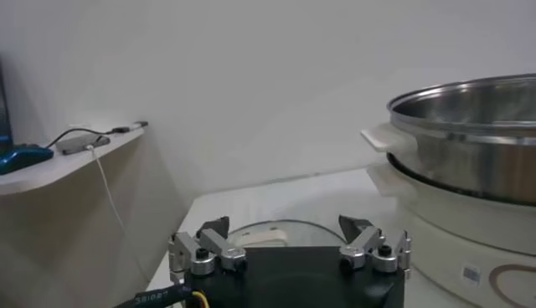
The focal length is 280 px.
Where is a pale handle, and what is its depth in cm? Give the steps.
Pixel: (386, 138)
Edges: (364, 138), (414, 138)
Apparent size = 414 - 364 = 50 px
Actual size: about 6.1 cm
Distance = focal length * actual size / apparent size = 280 * 6.1 / 50 = 34.2 cm
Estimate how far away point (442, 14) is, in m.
0.62
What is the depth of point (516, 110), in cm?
43.3
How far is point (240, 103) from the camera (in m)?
0.69
